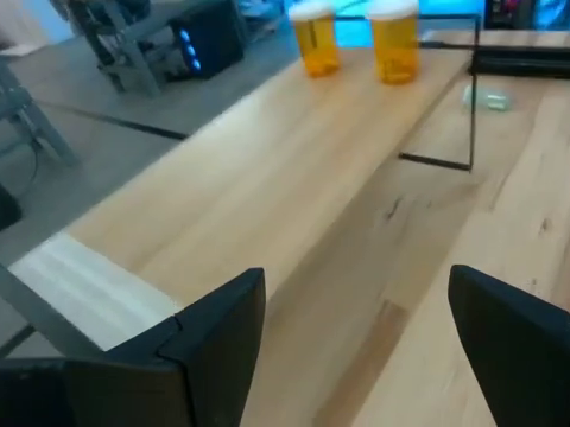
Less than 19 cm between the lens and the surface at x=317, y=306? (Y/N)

N

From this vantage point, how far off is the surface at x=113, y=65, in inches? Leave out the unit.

118.9

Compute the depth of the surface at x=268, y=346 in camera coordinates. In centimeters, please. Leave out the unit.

35.8

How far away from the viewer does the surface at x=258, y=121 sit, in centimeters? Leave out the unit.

37.4

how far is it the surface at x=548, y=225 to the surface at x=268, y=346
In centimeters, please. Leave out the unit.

30.8

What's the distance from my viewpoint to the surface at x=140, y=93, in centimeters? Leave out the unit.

331.0

